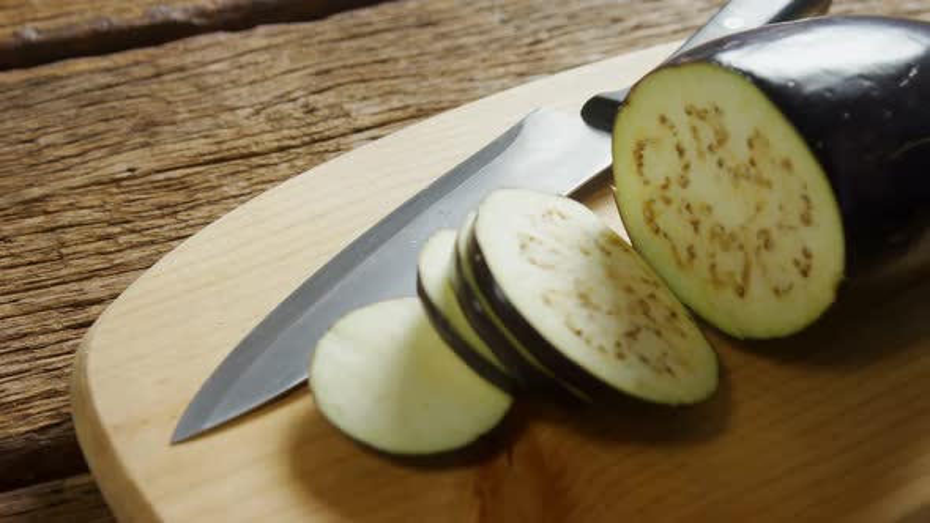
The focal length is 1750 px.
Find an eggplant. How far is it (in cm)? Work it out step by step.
Position in the image: (585, 300)
Edge pixels: (478, 211), (705, 397)
Apparent size = √((705 - 478)² + (397 - 211)²) = 293 px
Real size ≈ 8.2 cm
Depth = focal length × real size / apparent size = 1750 × 8.2 / 293 = 49.0 cm
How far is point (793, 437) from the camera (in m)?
0.497
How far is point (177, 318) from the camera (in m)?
0.533
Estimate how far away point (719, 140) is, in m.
0.502
